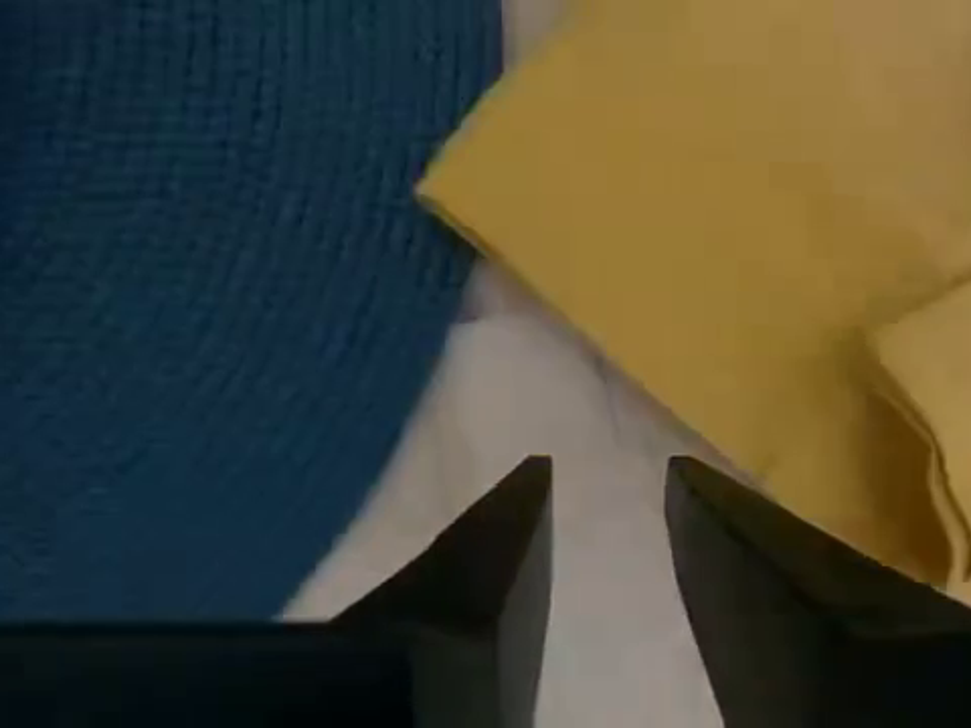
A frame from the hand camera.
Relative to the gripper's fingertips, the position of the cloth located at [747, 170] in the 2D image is higher.
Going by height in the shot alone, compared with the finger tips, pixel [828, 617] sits lower.
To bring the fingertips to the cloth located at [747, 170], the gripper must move 3.9 cm to the right, 4.5 cm up and 7.3 cm forward.
